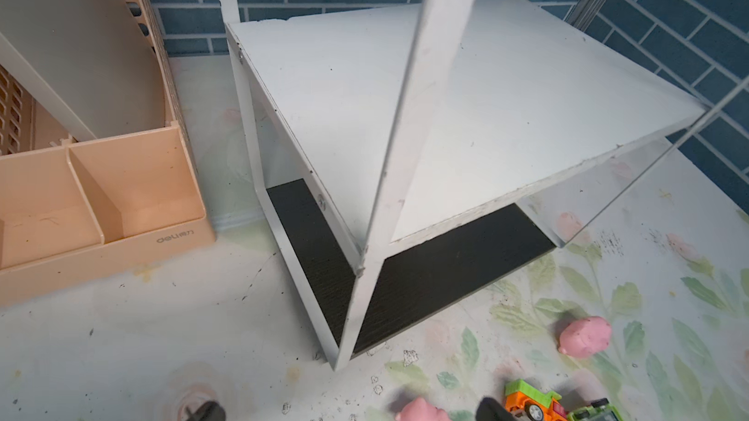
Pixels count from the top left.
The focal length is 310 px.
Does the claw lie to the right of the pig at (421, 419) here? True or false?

False.

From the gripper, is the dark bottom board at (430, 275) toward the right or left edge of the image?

Right.

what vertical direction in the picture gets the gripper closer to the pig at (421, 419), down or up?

Down.

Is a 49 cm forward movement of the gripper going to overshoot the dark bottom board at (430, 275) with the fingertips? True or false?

True.

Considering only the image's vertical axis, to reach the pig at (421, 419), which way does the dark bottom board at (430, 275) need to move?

Down.

